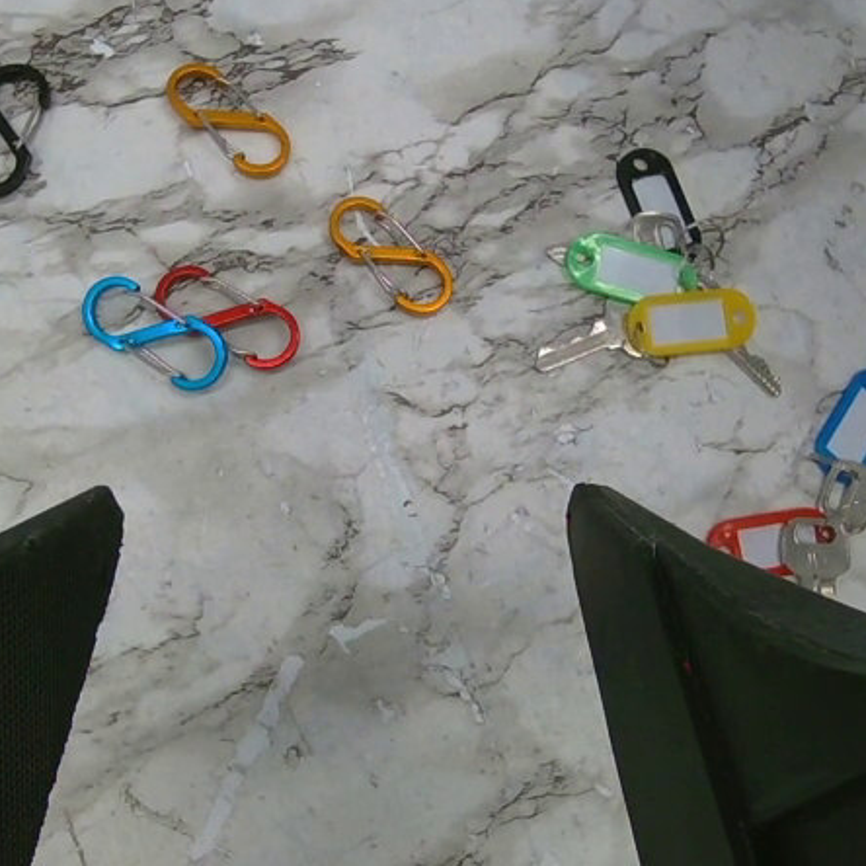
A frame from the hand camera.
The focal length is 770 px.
distance, fingertips to the yellow-tagged key at 691,320 (millimetres) = 178
TCP advance needed to reach the orange clip at 229,116 (millimetres) = 171
claw tip to the black-tagged key at 652,184 distance (millimetres) = 206
the black clip at 4,125 forward distance from tips along the tool axis (millimetres) = 158
fingertips → the red clip at 235,316 (millimetres) = 120
the green-tagged key at 629,266 distance from viewpoint (millimetres) = 276
